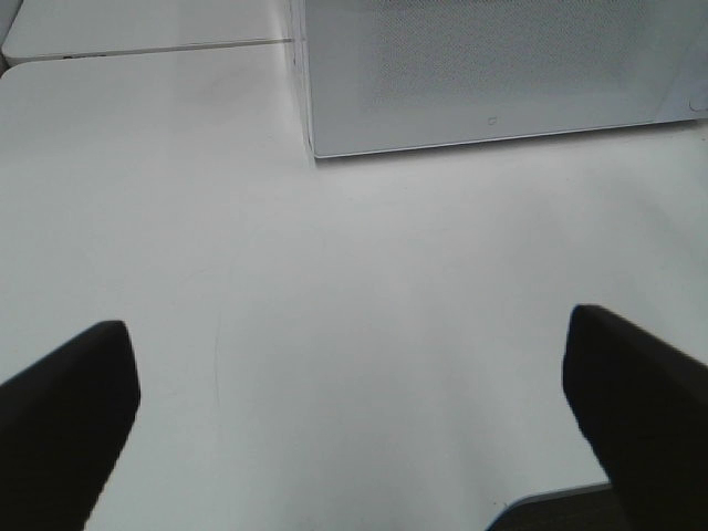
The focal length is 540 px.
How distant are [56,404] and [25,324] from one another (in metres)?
0.388

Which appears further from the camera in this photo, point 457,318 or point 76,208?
point 76,208

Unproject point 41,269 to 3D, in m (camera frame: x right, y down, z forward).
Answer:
(-0.257, 0.023, 0.456)

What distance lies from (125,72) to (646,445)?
0.678 meters

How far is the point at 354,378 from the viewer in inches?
15.37

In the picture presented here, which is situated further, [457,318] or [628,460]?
[457,318]

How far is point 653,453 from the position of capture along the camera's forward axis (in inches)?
3.67

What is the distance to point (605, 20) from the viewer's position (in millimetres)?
461

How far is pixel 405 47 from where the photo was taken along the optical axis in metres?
0.443

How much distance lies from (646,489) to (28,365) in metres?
0.420

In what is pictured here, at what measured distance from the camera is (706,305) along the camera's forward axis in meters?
0.429

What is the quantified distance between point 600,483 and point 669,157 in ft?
1.128

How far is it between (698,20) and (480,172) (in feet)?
0.731

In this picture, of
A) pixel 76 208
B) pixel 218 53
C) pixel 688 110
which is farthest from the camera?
pixel 218 53

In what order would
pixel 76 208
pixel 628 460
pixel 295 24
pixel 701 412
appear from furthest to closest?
pixel 76 208 → pixel 295 24 → pixel 628 460 → pixel 701 412

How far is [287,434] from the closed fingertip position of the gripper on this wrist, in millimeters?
266

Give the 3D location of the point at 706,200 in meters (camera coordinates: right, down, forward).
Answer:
(0.323, -0.037, 0.502)

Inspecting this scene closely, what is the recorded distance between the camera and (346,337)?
1.351 ft

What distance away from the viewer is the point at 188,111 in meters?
0.598

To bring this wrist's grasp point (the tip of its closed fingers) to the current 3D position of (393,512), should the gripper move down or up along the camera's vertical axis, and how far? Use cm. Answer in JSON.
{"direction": "down", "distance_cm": 13.3}

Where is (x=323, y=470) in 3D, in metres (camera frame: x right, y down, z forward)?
(-0.018, 0.146, 0.350)

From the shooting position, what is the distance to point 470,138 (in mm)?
530

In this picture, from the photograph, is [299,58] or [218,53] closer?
[299,58]

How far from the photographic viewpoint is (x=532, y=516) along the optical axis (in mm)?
333

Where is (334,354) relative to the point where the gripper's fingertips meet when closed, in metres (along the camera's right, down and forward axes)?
(-0.013, 0.052, 0.282)

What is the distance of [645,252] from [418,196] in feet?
0.646

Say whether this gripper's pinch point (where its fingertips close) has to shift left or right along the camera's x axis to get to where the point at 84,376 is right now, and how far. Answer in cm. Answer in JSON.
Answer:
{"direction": "left", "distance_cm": 4.8}
